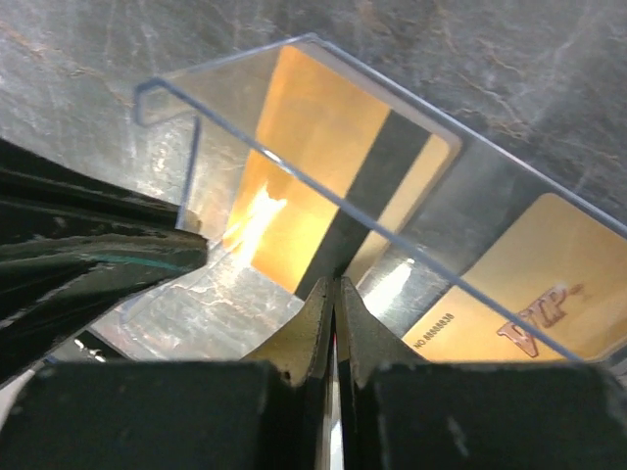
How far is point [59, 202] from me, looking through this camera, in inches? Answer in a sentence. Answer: From where the picture was taken, point [59, 202] is about 4.0 in away.
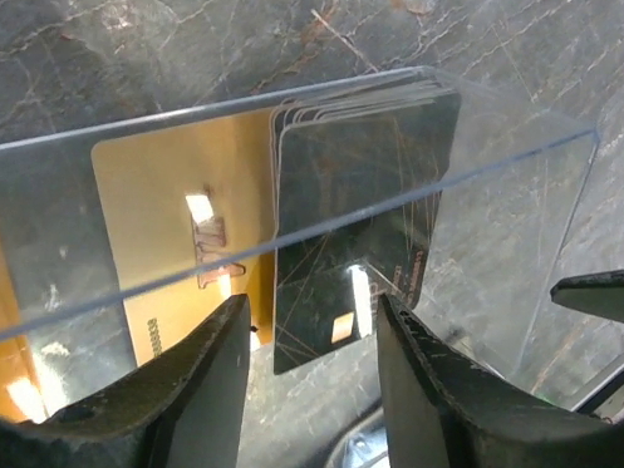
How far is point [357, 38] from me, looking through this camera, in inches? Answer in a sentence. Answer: From where the picture was taken, point [357, 38] is about 6.2 in away.
